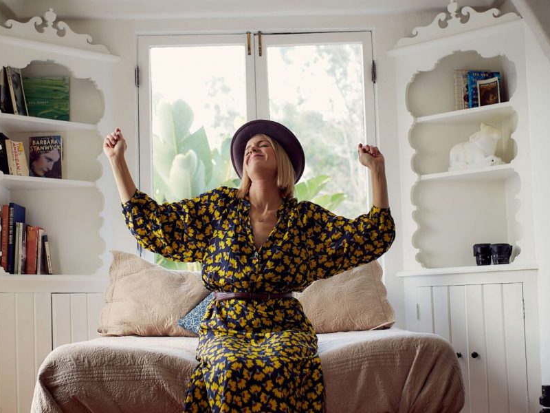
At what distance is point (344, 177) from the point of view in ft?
13.2

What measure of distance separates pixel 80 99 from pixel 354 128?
161cm

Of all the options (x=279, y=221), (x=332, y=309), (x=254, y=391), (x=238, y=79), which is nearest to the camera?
(x=254, y=391)

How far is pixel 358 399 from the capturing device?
7.76 ft

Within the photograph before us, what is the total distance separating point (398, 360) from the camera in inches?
94.8

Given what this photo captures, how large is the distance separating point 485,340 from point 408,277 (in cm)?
52

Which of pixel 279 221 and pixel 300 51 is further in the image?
pixel 300 51

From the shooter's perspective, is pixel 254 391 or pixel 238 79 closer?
pixel 254 391

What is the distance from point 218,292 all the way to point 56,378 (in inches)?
25.1

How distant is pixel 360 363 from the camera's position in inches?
94.3

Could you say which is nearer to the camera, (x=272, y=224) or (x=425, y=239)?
(x=272, y=224)

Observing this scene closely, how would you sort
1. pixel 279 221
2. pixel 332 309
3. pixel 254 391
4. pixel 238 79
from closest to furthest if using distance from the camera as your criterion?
pixel 254 391 → pixel 279 221 → pixel 332 309 → pixel 238 79

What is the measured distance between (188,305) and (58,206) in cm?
114

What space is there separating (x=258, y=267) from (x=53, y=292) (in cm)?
163

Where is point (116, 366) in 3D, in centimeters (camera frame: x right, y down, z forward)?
(-52, 53, 228)

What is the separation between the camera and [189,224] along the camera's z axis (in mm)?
2636

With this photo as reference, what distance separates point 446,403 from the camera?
2.40 metres

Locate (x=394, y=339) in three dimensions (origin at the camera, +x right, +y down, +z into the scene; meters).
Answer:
(0.42, 0.46, 2.46)

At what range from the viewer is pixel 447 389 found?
2407mm

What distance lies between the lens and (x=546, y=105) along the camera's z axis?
11.4 feet

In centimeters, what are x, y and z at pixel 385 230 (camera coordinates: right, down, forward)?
(41, 9, 261)

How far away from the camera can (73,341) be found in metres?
3.61

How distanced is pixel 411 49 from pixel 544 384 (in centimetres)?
190
